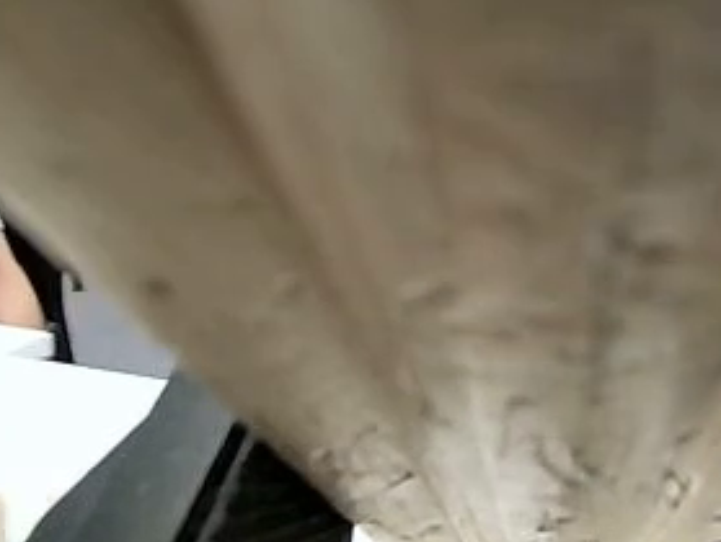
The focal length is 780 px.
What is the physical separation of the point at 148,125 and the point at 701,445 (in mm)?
47

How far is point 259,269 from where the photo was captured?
48 mm

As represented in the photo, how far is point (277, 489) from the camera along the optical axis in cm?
7.0

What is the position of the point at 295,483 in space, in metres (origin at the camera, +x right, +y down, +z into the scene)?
(-0.005, 0.019, 0.073)

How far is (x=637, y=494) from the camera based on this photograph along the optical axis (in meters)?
0.068

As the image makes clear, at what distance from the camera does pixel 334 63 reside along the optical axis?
0.035 metres

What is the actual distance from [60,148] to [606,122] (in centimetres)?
2.6

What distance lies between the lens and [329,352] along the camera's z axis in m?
0.055

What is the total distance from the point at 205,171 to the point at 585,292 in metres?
0.022

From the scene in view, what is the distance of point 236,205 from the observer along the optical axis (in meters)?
0.044

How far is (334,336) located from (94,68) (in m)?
0.023

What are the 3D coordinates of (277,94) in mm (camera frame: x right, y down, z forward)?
(-4, -8, 37)

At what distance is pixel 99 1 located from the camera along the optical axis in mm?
35

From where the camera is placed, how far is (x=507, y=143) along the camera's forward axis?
3.6 centimetres

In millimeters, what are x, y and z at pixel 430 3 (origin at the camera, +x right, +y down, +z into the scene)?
(3, -11, 32)

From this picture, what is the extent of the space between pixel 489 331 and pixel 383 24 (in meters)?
0.022

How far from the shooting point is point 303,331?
5.4 cm
